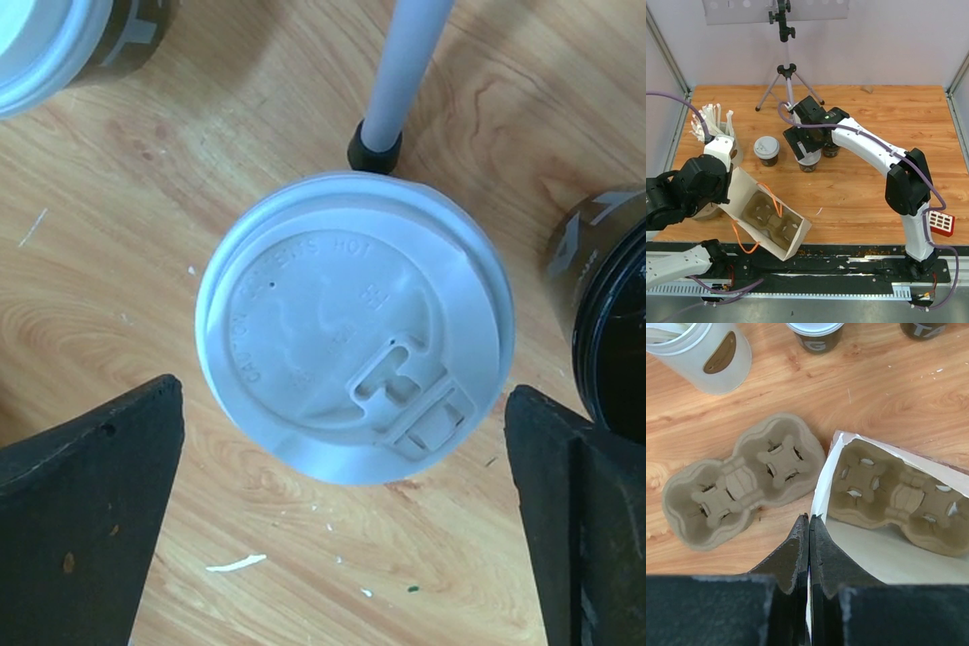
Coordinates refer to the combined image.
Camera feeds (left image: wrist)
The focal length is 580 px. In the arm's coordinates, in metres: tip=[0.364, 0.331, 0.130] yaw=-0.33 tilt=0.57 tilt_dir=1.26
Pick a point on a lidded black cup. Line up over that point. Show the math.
Lidded black cup: at (353, 344)
Spot straight below the gripper: (344, 375)
Offset right in the image ≈ 0.002 m
Offset up in the image ≈ 0.009 m
Image right, in the arm's axes = (cos(yaw), sin(yaw)) = (cos(-0.33), sin(-0.33)) = (0.946, -0.324)
Image up, in the arm's axes = (-sin(yaw), cos(yaw)) = (0.324, 0.946)
Move = offset right × image right + offset up × image up = 0.002 × (0.946, -0.324) + 0.009 × (0.324, 0.946) = (0.005, 0.008) m
Target = tip + move = (0.364, 0.331) + (0.005, 0.008) = (0.369, 0.339) m
Length of the move = √(0.005² + 0.008²) = 0.009 m
Already lined up (within 0.02 m)? 0.009 < 0.02, so yes
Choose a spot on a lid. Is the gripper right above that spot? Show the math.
Lid: at (339, 310)
Spot straight below the gripper: (344, 375)
Offset right in the image ≈ -0.001 m
Offset up in the image ≈ 0.019 m
Image right, in the arm's axes = (cos(yaw), sin(yaw)) = (cos(-0.33), sin(-0.33)) = (0.946, -0.324)
Image up, in the arm's axes = (-sin(yaw), cos(yaw)) = (0.324, 0.946)
Move = offset right × image right + offset up × image up = -0.001 × (0.946, -0.324) + 0.019 × (0.324, 0.946) = (0.005, 0.018) m
Target = tip + move = (0.364, 0.331) + (0.005, 0.018) = (0.369, 0.349) m
Length of the move = √(0.005² + 0.018²) = 0.019 m
Lined up (within 0.02 m)? 0.019 < 0.02, so yes
